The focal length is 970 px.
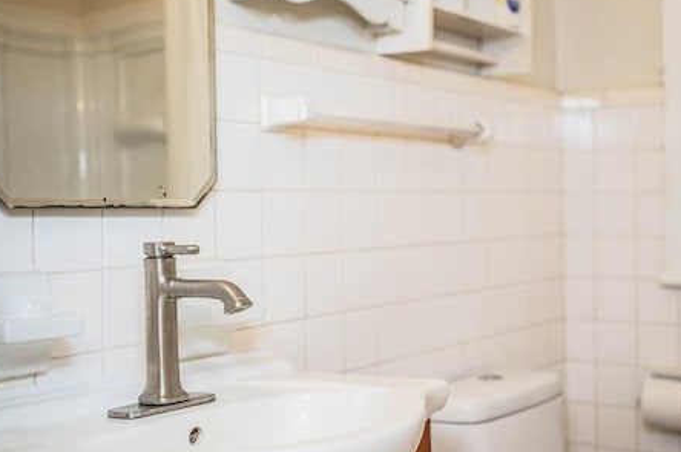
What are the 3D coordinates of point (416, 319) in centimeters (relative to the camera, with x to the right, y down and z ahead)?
(17, 21, 214)

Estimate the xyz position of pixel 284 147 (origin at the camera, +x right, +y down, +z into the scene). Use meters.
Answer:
(-0.10, -0.14, 1.78)

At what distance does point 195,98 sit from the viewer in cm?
160

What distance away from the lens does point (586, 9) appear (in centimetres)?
270

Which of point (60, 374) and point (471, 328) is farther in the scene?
point (471, 328)

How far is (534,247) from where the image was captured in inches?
103

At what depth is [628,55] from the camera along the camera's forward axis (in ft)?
8.65

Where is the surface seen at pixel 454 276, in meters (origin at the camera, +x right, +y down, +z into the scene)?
(0.27, 0.12, 2.28)

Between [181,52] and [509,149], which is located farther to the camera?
[509,149]

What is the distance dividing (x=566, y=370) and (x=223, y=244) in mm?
1449

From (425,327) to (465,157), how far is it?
1.44 ft

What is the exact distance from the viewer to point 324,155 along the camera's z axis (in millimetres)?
1870

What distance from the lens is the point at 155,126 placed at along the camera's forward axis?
155 cm

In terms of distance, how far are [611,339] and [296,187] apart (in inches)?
50.2

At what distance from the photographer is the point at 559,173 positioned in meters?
2.75

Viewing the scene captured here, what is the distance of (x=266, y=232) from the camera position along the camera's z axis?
1736 millimetres

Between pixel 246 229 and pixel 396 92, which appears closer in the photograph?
pixel 246 229

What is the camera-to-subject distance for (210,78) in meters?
1.62

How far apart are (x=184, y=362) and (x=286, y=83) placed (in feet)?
1.78

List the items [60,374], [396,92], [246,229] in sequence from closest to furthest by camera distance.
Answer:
[60,374], [246,229], [396,92]

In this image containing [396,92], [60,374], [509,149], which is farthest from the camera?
[509,149]

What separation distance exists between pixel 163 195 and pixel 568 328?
1571 mm

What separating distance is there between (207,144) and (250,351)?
0.37m
